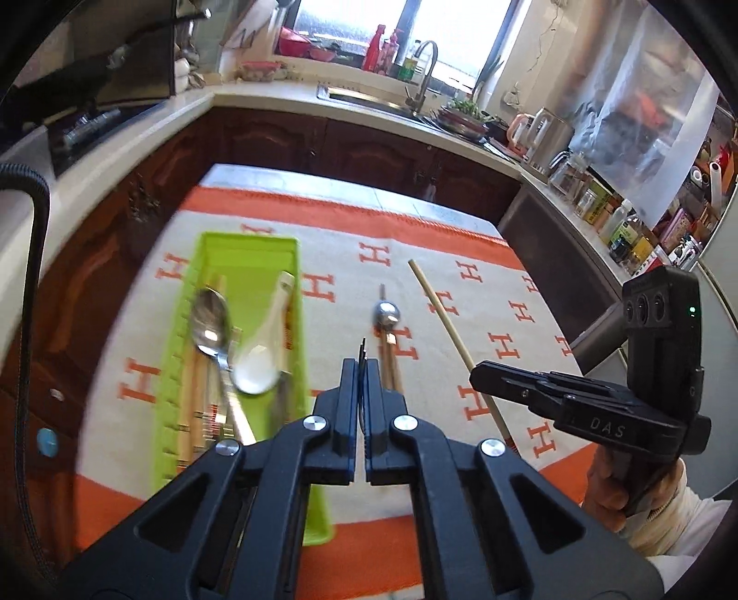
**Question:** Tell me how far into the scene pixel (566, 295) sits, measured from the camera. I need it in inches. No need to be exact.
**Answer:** 28 in.

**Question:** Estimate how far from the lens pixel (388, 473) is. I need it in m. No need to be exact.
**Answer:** 0.07 m.

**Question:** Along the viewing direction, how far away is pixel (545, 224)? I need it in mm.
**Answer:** 797 mm.

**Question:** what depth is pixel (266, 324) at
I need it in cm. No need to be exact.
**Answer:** 26 cm.

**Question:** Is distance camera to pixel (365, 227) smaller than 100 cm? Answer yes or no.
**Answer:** Yes.

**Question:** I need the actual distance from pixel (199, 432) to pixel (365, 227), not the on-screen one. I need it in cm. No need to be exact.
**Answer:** 38 cm.

